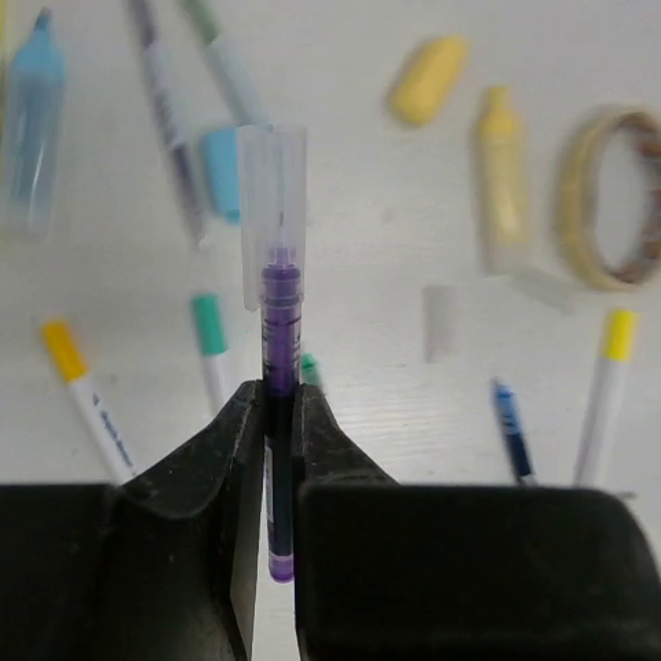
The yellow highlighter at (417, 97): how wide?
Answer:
2.5 centimeters
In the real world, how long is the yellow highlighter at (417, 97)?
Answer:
4.8 centimeters
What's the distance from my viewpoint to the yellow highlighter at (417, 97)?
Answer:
27.8 centimeters
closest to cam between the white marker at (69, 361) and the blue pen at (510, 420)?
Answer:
the white marker
